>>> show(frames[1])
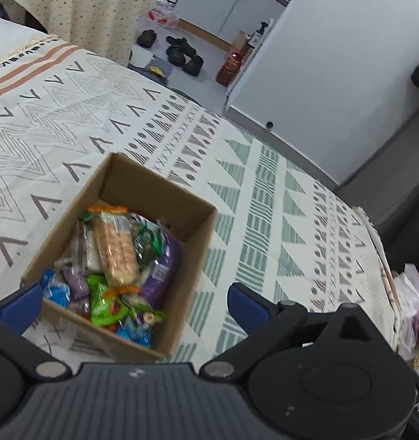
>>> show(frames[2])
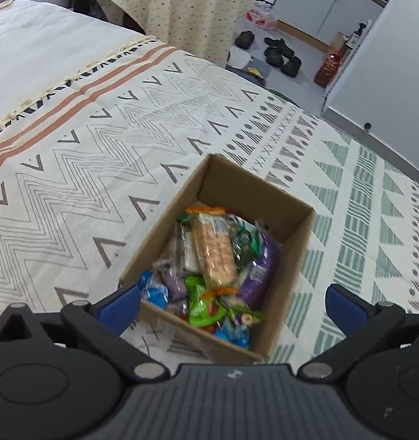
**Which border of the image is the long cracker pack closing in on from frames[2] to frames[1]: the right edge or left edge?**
left edge

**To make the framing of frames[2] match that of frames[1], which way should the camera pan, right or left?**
right

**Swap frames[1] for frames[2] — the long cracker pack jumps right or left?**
right

